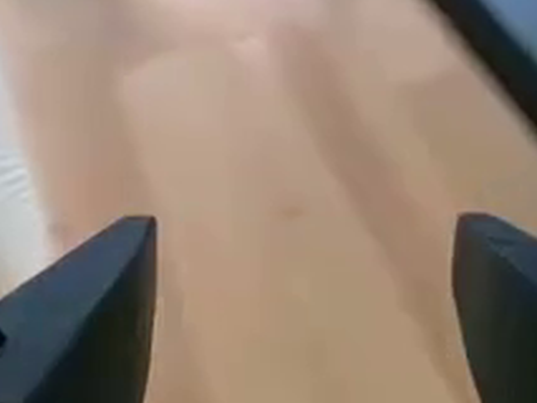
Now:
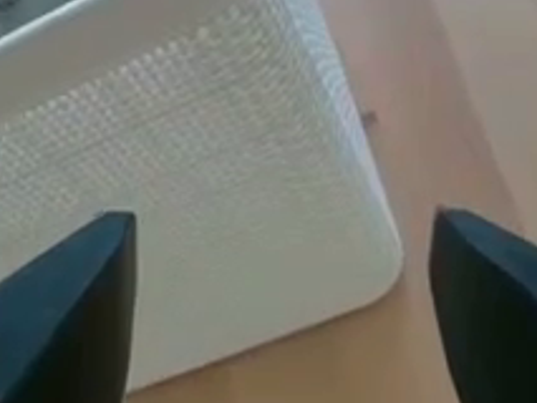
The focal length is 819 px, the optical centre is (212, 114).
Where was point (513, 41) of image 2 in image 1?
[195, 157]
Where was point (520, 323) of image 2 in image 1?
on the gripper
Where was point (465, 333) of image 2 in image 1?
on the gripper
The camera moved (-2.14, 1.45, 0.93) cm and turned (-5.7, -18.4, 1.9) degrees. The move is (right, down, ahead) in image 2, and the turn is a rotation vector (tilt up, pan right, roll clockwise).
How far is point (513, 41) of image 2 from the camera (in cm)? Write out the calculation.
In image 1: (195, 157)
Lens distortion: small
Without the rotation = (195, 157) rotated by (5.7, 18.4, -1.9) degrees = (466, 71)
Shift in x = 466 - 513 = -47 px
Pixels from centre = 466 - 212 = 254 px
Depth = (focal length · move right - pixels from centre · move ahead) / shift = (819 · (-2.14) - 254 · 0.93) / (-47) = (-1752.66 - 236.22) / (-47) = -1988.88 / (-47) = 42.3 cm
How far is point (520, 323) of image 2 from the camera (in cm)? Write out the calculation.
In image 1: it moves with the camera, so can't triangulate
Depth ≈ 8.2 cm
